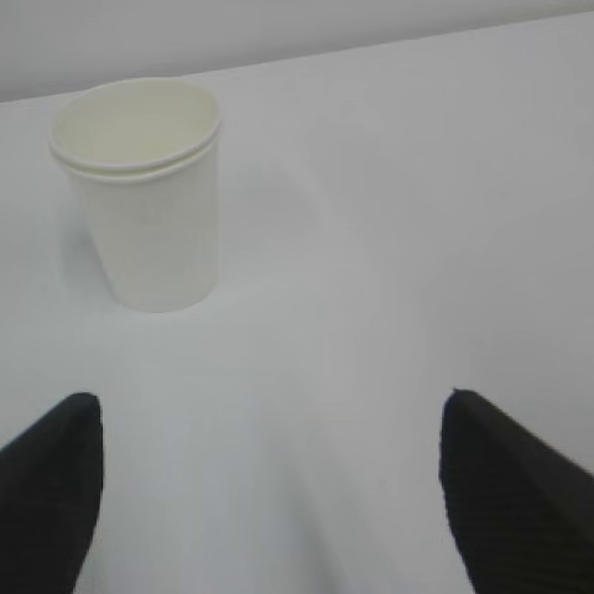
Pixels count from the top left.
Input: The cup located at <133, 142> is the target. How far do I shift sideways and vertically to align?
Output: left 2.5 in, up 1.3 in
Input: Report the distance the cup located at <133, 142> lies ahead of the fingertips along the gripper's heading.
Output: 7.2 in
